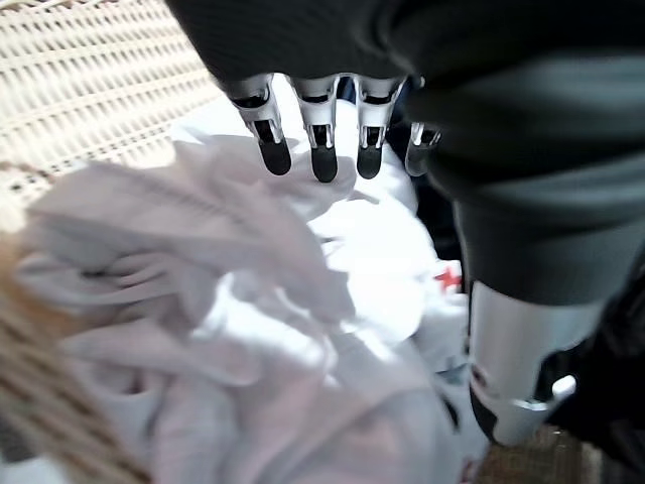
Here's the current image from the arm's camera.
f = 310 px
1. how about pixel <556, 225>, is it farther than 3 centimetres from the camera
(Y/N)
Y
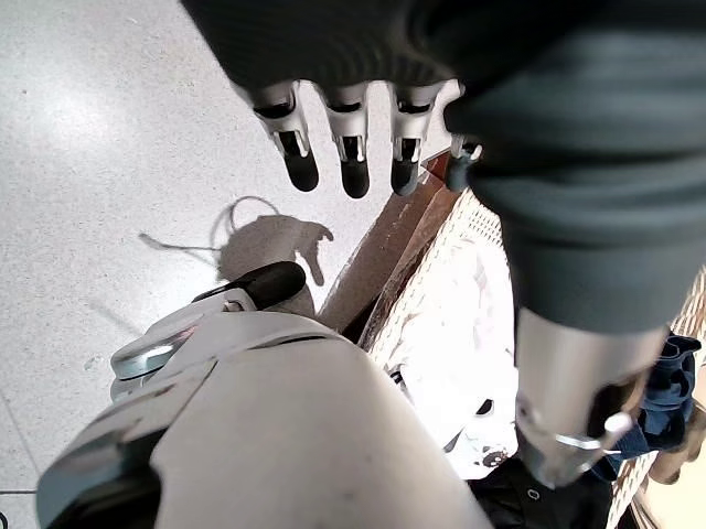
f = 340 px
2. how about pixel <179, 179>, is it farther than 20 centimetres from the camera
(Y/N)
Y
